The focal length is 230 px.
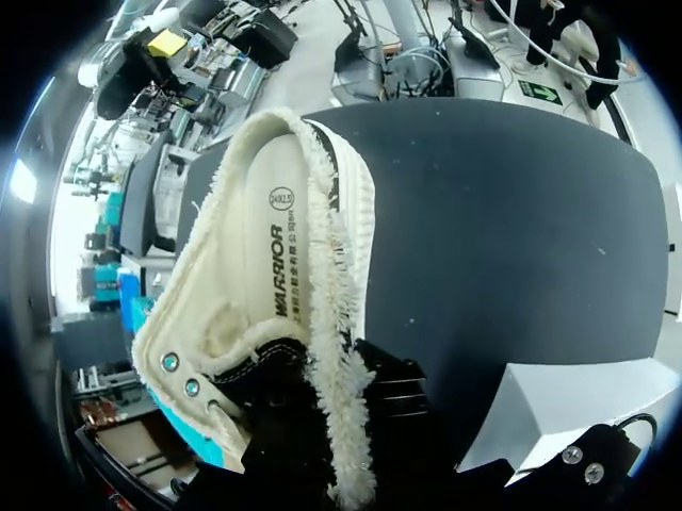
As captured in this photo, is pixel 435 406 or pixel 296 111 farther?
pixel 296 111

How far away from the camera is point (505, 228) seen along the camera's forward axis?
0.711ft

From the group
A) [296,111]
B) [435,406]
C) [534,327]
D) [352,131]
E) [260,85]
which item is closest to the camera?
[534,327]

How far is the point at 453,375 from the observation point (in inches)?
9.26

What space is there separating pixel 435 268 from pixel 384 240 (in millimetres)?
73

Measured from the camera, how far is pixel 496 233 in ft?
0.728

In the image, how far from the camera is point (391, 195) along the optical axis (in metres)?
0.277

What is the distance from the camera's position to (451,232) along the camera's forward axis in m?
0.245

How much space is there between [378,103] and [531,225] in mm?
278

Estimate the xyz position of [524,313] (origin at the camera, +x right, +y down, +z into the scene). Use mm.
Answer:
(213, 62, 202)

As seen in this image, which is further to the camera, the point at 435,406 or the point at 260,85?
the point at 260,85

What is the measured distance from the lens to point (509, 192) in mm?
213

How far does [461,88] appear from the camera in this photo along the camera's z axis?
0.655m

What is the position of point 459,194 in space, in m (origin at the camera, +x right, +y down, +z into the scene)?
(0.137, -0.081, 0.241)

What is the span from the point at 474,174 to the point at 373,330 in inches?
9.39

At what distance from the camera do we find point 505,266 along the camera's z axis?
21.6cm

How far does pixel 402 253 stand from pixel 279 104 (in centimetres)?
171.6

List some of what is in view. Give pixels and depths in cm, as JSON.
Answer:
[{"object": "cream insole", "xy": [279, 257], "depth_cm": 11.8}]
